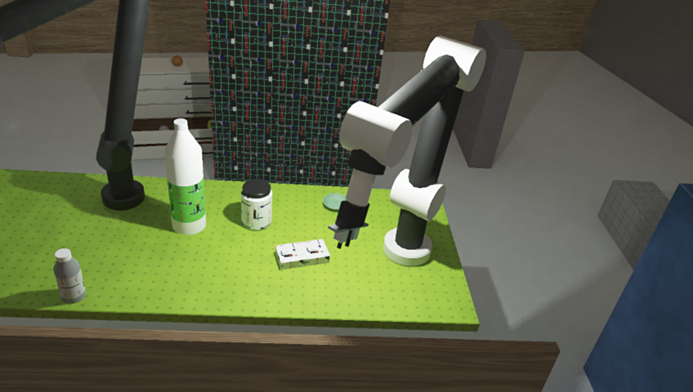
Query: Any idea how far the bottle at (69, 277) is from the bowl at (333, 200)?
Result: 74 cm.
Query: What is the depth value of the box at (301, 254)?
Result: 142 cm.
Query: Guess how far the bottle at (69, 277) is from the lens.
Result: 121 cm.
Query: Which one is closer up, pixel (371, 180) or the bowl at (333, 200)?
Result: Pixel (371, 180).
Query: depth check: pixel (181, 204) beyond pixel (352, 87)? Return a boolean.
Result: False
